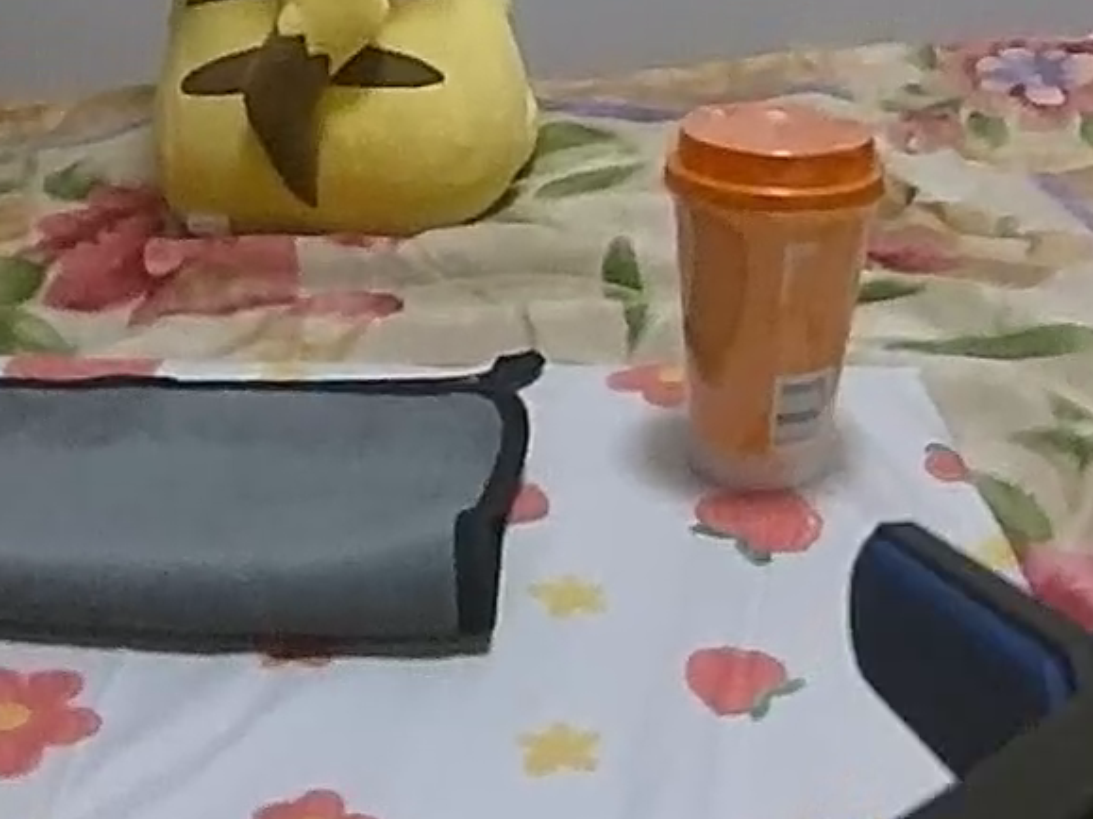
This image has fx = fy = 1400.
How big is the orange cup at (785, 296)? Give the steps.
Actual size ≈ 14.4 cm
Edge pixels: (769, 103), (801, 481)
Size in the image = √((801 - 769)² + (481 - 103)²) = 379 px
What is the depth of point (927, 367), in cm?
62.5
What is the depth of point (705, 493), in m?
0.517
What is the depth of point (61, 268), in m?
0.803
